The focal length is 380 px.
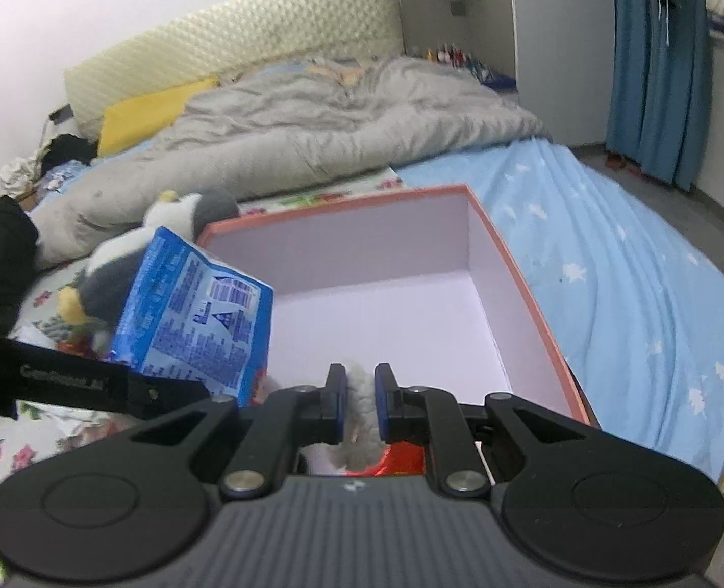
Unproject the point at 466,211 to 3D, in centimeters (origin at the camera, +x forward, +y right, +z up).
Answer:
(41.1, 11.9, 9.3)

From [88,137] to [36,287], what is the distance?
148.5 cm

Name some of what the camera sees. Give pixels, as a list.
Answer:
- white plush toy (362, 425)

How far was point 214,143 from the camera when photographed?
2.831 feet

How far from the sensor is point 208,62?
5.081ft

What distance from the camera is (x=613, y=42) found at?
4.657 ft

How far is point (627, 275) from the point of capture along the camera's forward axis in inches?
15.55

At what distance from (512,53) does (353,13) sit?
820mm

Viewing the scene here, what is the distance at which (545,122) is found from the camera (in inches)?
67.10

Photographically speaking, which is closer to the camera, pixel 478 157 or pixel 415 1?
pixel 478 157

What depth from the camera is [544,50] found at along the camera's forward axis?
143.5 centimetres

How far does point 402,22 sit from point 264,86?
114.8 centimetres

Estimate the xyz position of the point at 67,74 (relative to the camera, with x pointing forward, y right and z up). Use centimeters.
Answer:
(134.0, -162.6, 120.1)

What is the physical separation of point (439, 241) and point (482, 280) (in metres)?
0.08

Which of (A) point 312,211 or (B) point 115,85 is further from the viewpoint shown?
(B) point 115,85

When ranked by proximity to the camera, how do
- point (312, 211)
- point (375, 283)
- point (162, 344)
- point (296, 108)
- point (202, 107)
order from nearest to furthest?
point (162, 344) → point (312, 211) → point (375, 283) → point (296, 108) → point (202, 107)

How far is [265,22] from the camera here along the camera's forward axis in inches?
58.64

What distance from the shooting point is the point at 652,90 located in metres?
1.35
